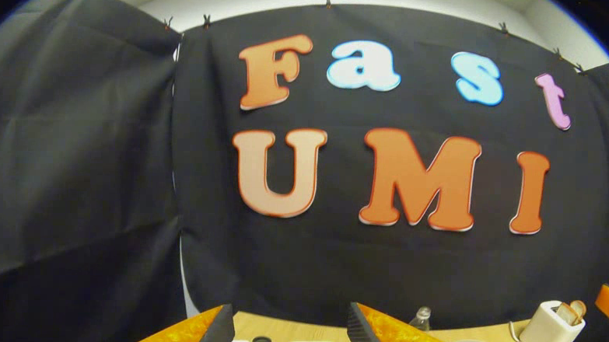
- Range to the surface at [312, 208]?
- 77.5 cm.
- Please report the distance between the lens and the surface at [162, 120].
- 86.8 cm.
- What depth does the camera see the surface at [201, 109] at?
- 91.7 cm.
- the depth at the surface at [135, 308]?
- 60.3 cm.
- 200 cm — is the surface at [169, 147] closer than that to the camera?
- Yes.
- How far is the surface at [166, 239] from where the picture was taken?
- 83.9 cm.
- Tell me the distance from the camera to the surface at [259, 74].
- 85.8 cm.
